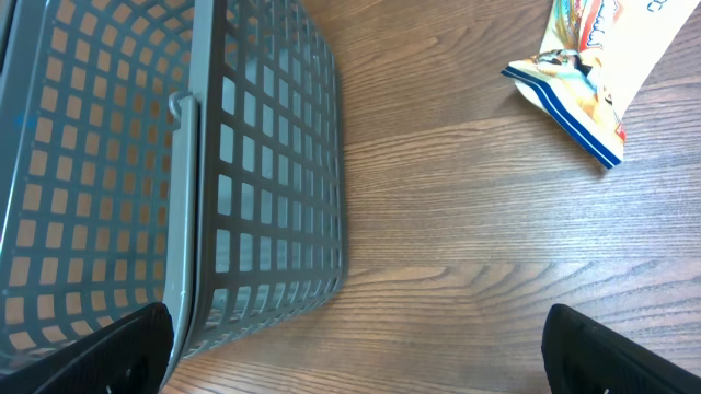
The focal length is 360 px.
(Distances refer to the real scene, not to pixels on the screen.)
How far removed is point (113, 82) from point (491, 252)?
489 mm

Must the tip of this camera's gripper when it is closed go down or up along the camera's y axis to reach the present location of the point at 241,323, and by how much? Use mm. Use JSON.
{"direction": "down", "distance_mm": 54}

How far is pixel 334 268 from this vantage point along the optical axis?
1.247 ft

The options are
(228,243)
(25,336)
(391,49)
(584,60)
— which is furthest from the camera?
(391,49)

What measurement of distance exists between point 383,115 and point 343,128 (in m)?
0.059

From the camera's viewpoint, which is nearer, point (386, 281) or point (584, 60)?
point (584, 60)

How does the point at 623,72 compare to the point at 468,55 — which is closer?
the point at 623,72

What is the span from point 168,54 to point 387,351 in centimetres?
48.7

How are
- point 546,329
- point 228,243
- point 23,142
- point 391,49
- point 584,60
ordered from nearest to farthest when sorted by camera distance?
point 546,329, point 228,243, point 584,60, point 23,142, point 391,49

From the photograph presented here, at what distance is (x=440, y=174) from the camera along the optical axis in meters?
0.410

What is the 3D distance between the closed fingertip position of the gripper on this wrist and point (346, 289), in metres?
0.351

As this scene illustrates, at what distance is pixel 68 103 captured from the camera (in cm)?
39.0

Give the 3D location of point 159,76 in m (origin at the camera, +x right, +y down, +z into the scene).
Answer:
(-0.270, -0.171, 0.496)

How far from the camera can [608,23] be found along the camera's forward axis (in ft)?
1.035

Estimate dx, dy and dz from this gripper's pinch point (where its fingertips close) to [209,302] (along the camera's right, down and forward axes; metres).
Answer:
(-0.081, 0.027, 0.110)

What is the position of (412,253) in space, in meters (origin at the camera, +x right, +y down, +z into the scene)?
(0.069, 0.064, 0.409)

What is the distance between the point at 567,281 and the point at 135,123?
530 mm

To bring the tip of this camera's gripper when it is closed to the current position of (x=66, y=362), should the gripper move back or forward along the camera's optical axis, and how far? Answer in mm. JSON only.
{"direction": "back", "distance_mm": 33}

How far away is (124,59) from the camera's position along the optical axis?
45.4cm

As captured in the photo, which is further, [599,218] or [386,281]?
[386,281]

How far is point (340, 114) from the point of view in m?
0.465

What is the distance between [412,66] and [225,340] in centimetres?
37.8

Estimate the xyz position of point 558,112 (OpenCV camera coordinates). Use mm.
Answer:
(188, -78, 321)

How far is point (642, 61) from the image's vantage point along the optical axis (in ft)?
1.081

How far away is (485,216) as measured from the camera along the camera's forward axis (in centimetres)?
38.0

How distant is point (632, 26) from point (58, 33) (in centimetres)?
59.6

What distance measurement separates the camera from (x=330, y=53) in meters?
0.454
